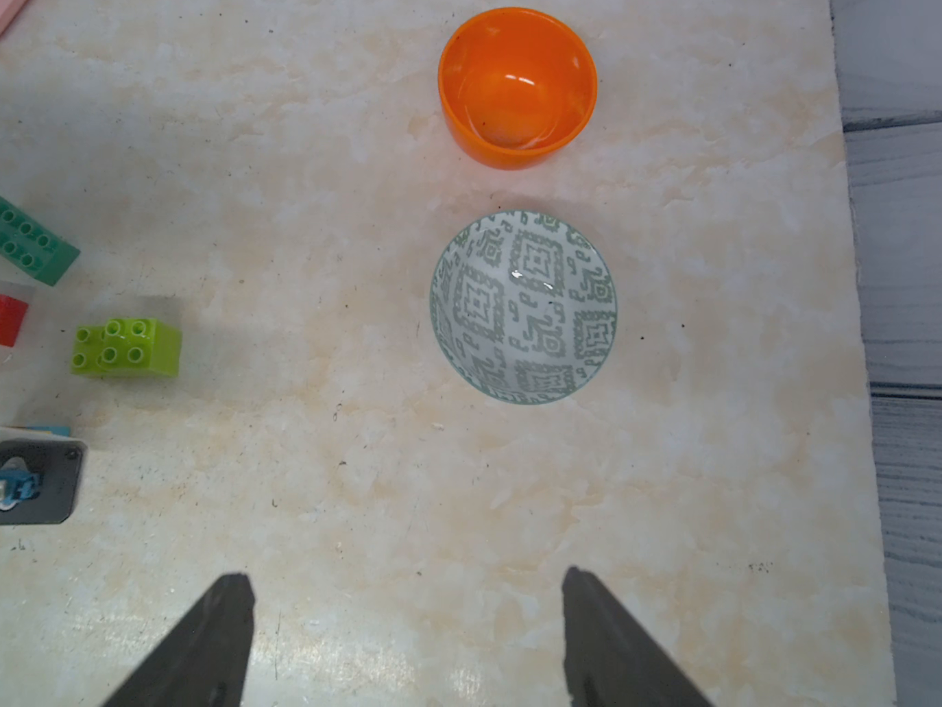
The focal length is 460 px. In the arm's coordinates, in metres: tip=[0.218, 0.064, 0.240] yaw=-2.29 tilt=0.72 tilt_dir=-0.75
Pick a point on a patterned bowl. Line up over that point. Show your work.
Patterned bowl: pixel (522, 297)
Where the gripper would land: (402, 490)
Offset right in the image ≈ 0.082 m
Offset up in the image ≈ 0.122 m
Image right, in the arm's axes = (cos(yaw), sin(yaw)) = (cos(-2.29), sin(-2.29)) = (-0.659, -0.752)
Image up, in the arm's axes = (-sin(yaw), cos(yaw)) = (0.752, -0.659)
Move = offset right · image right + offset up · image up = 0.082 · (-0.659, -0.752) + 0.122 · (0.752, -0.659) = (0.038, -0.142) m
Target = tip + move = (0.218, 0.064) + (0.038, -0.142) = (0.256, -0.078) m
Length of the move = √(0.038² + (-0.142)²) = 0.147 m
Lined up to begin with (within 0.02 m)? 0.147 ≥ 0.02, so no
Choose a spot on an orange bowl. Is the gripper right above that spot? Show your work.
Orange bowl: pixel (517, 74)
Where the gripper would land: (402, 490)
Offset right in the image ≈ 0.082 m
Offset up in the image ≈ 0.282 m
Image right, in the arm's axes = (cos(yaw), sin(yaw)) = (cos(-2.29), sin(-2.29)) = (-0.659, -0.752)
Image up, in the arm's axes = (-sin(yaw), cos(yaw)) = (0.752, -0.659)
Move = offset right · image right + offset up · image up = 0.082 · (-0.659, -0.752) + 0.282 · (0.752, -0.659) = (0.158, -0.248) m
Target = tip + move = (0.218, 0.064) + (0.158, -0.248) = (0.376, -0.184) m
Length of the move = √(0.158² + (-0.248)²) = 0.294 m
Lined up (within 0.02 m)? 0.294 ≥ 0.02, so no
